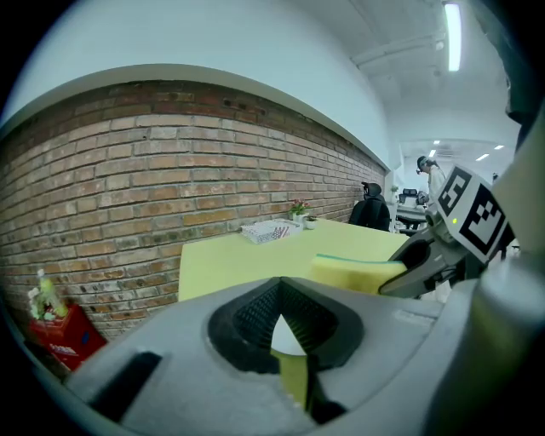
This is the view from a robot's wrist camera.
the point at column 256, row 197 camera depth (m)	0.626
nearest to cam (the point at column 358, row 251|the point at column 328, row 207)	point at column 358, row 251
farther one between the point at column 306, row 220 and the point at column 360, row 147	point at column 360, row 147
more remote of the point at column 318, row 175 and the point at column 372, row 118	point at column 372, row 118
